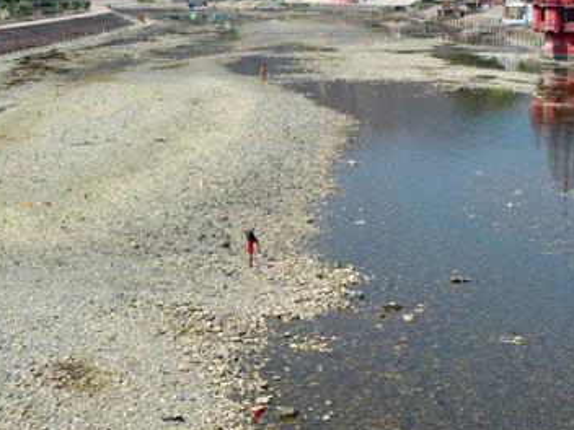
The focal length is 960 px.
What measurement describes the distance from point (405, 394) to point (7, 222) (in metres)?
18.0

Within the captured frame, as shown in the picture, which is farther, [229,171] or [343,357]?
[229,171]

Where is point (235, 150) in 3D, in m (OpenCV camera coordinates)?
(-2.35, -2.98, 44.60)

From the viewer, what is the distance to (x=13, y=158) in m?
44.1

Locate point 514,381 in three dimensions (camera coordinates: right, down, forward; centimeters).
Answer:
(518, 381, 2152)

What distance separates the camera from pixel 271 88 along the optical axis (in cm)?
6743

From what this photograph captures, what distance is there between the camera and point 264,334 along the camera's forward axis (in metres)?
24.2

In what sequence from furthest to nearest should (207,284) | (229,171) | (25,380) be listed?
(229,171) → (207,284) → (25,380)

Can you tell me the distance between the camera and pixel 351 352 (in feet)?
76.5

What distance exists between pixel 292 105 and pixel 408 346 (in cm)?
3746

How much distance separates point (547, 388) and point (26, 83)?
61.1m

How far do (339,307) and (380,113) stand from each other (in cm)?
3339

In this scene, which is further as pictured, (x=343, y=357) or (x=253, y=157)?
(x=253, y=157)

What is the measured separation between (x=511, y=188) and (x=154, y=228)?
593 inches

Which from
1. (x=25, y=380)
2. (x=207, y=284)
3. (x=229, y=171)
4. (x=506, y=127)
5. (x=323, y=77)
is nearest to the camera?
(x=25, y=380)

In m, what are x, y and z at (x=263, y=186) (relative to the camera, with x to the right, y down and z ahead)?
(-0.92, -1.14, 38.35)

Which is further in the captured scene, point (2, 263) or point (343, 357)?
point (2, 263)

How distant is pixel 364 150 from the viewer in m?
47.1

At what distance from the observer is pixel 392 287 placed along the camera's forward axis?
27620 mm

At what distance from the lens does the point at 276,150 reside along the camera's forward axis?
4506 centimetres

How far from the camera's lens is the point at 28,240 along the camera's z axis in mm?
31828

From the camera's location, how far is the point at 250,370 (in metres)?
22.3

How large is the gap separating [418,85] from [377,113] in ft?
43.1
